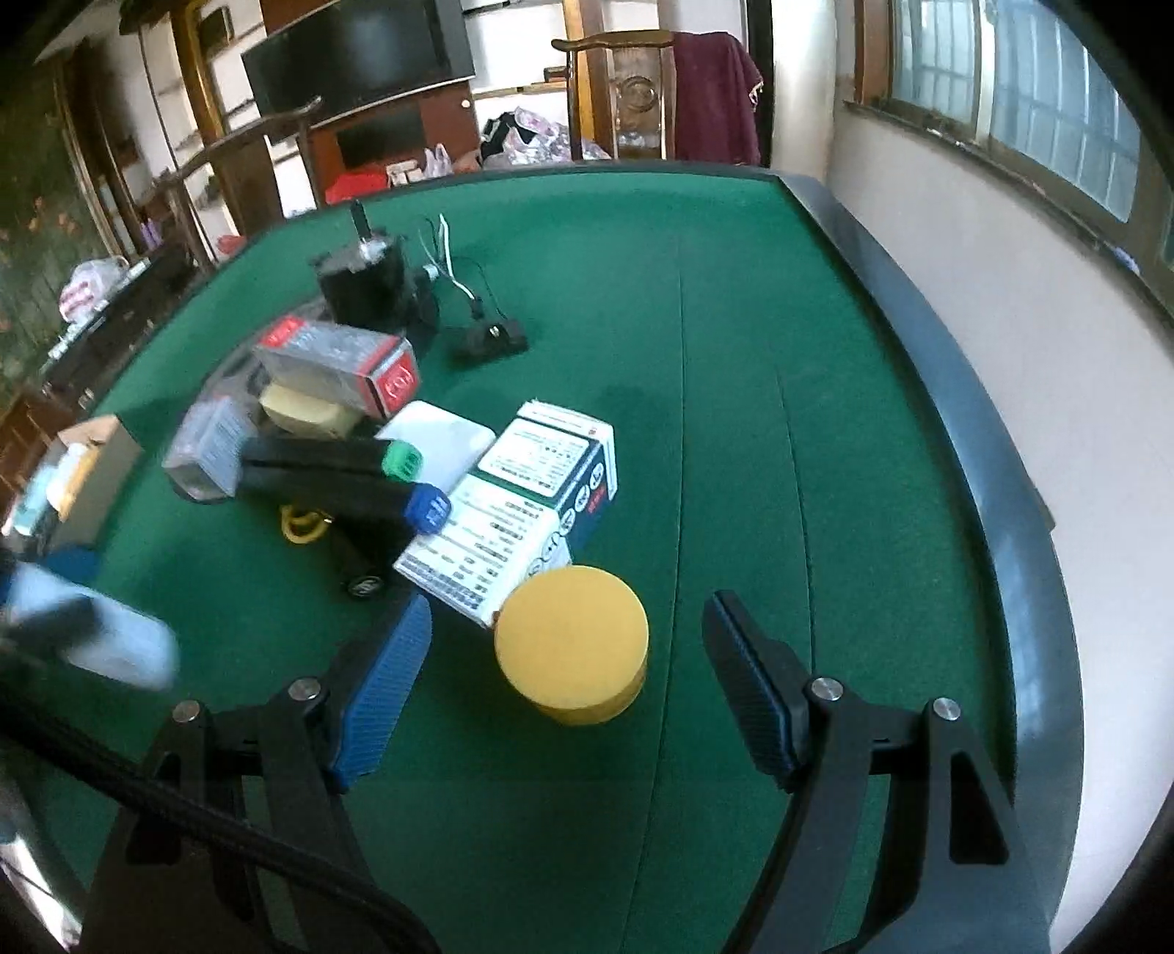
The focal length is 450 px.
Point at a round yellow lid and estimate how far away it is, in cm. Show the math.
Pixel: (572, 630)
Opposite edges: (494, 645), (648, 645)
Span in the image = 648 - 494 = 154 px
Actual span ≈ 3.8 cm
Distance = focal length × actual span / span in the image = 450 × 3.8 / 154 = 11.1 cm
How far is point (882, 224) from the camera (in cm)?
103.4
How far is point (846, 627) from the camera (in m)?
0.13
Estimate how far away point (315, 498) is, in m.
0.15
